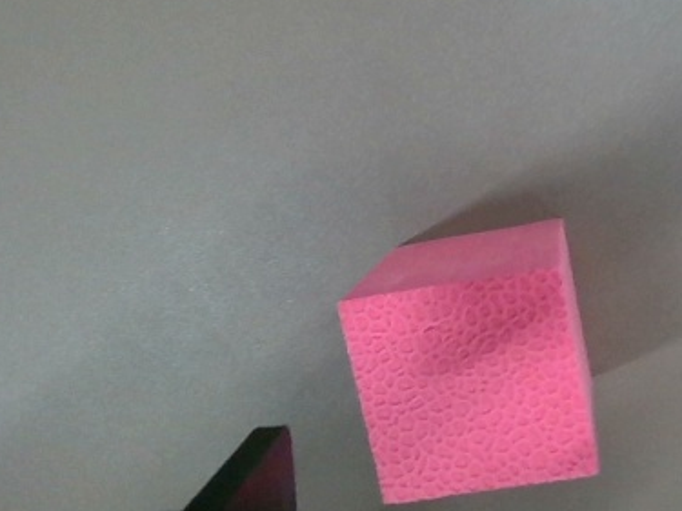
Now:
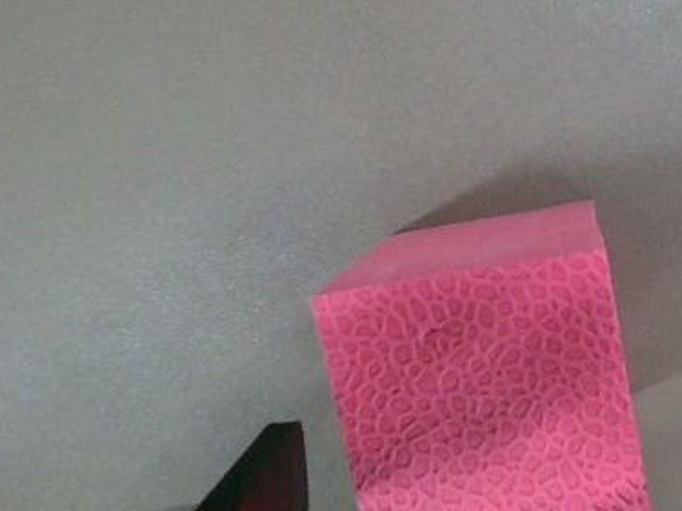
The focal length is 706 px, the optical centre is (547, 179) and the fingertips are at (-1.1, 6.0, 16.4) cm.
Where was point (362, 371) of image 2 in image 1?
[376, 359]
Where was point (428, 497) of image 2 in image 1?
[427, 453]
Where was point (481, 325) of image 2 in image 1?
[467, 323]
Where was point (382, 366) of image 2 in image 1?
[391, 354]
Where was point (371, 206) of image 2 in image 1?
[382, 222]
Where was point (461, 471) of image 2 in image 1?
[452, 434]
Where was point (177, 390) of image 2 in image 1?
[223, 372]
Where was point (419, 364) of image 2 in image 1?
[419, 353]
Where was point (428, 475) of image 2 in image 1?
[427, 436]
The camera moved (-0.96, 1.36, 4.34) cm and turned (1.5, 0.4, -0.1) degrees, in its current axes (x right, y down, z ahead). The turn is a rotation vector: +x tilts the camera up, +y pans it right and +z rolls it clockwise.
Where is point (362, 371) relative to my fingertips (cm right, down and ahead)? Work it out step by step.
Match in image 1: (376, 359)
Lens distortion: small
With the camera's turn undone = (376, 359) rotated by (-1.5, -0.4, 0.1) degrees = (369, 379)
Parallax in y = 379 − 371 = 8 px, too small to triangulate
Estimated depth ≈ 14.5 cm
Right of the camera = (x − centre x) × depth ÷ focal length = (362 − 547) × 14.5 ÷ 706 = -3.8 cm
Down from the camera = (y − centre y) × depth ÷ focal length = (371 − 179) × 14.5 ÷ 706 = 3.9 cm
Offset = (right, down, depth) − fingertips = (-3.8, 3.9, 14.5) − (-1.1, 6.0, 16.4) = (-2.7, -2.1, -1.9) cm
Would closing now pinch that exact spot? no
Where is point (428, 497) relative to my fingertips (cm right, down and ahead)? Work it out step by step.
Match in image 1: (427, 453)
Lens distortion: small
With the camera's turn undone = (427, 453) rotated by (-1.5, -0.4, 0.1) degrees = (420, 475)
Parallax in y = 475 − 497 = -22 px
Pixels from centre = 475 − 179 = 296 px
Depth = (focal length × move down − pixels from centre × move ahead) ÷ parallax = (706 × 1.36 − 296 × 4.34) ÷ (-22) = (960.16 − 1284.64) ÷ (-22) = -324.48 ÷ (-22) = 14.7 cm
Right of the camera = (x − centre x) × depth ÷ focal length = (428 − 547) × 14.7 ÷ 706 = -2.5 cm
Down from the camera = (y − centre y) × depth ÷ focal length = (497 − 179) × 14.7 ÷ 706 = 6.6 cm
Offset = (right, down, depth) − fingertips = (-2.5, 6.6, 14.7) − (-1.1, 6.0, 16.4) = (-1.4, 0.6, -1.7) cm
Would closing now pinch that exact spot? yes
